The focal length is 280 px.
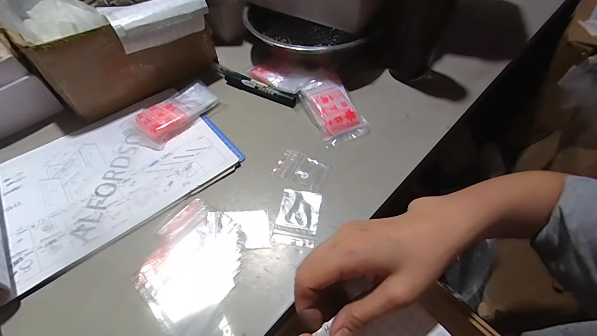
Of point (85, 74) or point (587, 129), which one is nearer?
point (85, 74)

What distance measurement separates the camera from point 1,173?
379 mm

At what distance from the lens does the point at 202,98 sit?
1.459 ft

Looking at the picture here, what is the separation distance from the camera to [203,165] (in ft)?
1.25

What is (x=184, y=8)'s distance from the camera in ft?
1.38

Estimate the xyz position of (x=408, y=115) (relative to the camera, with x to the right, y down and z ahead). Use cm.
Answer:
(17.5, -8.3, 44.9)

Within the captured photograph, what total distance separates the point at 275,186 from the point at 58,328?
10.06 inches

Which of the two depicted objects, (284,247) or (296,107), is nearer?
(284,247)

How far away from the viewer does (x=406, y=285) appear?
205mm

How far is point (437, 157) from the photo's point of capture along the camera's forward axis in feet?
2.92

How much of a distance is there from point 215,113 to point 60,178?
0.22 meters

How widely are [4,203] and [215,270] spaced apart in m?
0.29

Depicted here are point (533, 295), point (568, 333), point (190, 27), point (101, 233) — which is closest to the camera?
point (568, 333)

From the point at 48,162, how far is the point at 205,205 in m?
0.24

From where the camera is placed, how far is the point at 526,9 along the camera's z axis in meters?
1.17

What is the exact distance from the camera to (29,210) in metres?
0.34

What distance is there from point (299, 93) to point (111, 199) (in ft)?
0.99

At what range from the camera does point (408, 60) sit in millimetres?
496

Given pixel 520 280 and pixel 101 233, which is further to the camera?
pixel 520 280

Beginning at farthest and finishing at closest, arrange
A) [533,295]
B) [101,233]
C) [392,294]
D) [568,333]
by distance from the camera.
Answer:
[533,295] > [101,233] > [568,333] > [392,294]

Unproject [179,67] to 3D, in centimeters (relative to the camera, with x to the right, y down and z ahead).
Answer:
(-20.8, -17.7, 49.5)

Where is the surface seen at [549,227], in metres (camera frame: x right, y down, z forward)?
(0.270, 0.064, 0.303)

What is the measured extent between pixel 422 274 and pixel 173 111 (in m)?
0.38
